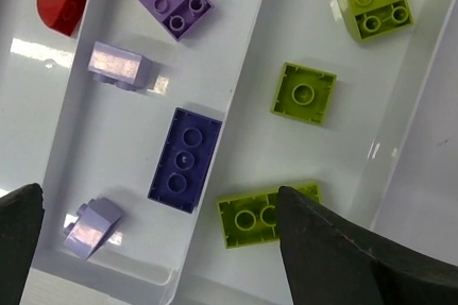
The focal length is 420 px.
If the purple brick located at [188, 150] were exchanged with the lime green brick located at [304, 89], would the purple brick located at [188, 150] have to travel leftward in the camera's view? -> no
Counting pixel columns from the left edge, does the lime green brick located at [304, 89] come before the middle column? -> no
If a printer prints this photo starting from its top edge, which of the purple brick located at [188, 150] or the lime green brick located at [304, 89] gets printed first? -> the lime green brick
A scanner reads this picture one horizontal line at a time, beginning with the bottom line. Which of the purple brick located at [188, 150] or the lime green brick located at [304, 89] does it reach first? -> the purple brick
